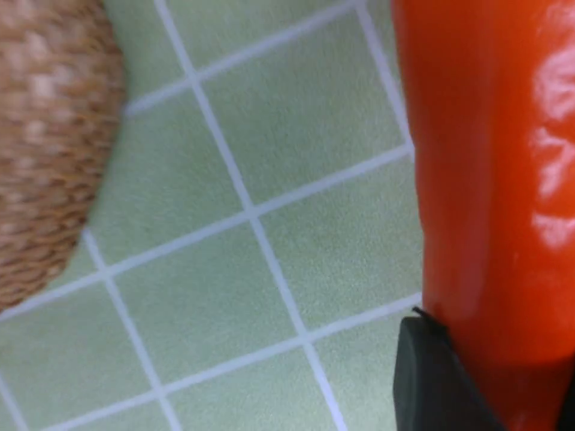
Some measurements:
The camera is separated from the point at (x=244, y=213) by 5.9 inches.
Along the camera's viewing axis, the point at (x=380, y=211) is 5.8 inches out.
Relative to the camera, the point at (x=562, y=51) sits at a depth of 2.6 inches.
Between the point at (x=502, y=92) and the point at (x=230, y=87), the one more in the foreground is the point at (x=502, y=92).
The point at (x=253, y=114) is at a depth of 5.7 inches.
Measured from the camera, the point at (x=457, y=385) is 3.3 inches away.
